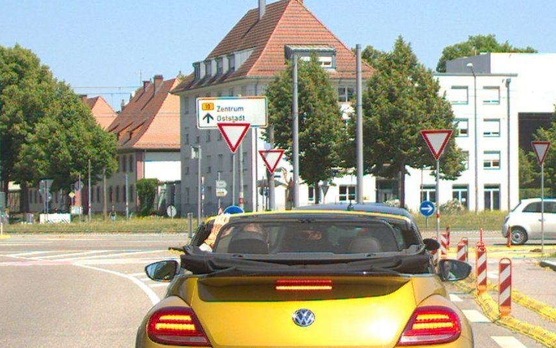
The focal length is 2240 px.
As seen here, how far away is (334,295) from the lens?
11243 mm

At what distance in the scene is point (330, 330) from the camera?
11.0 meters

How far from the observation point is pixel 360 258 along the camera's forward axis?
12.4m

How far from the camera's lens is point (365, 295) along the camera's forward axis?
11219 mm

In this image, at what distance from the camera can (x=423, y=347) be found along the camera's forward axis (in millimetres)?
11143

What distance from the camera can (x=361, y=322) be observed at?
11.1 metres

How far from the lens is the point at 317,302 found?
36.7ft

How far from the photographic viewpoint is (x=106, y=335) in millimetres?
24634

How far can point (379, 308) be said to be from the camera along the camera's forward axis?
11191 mm
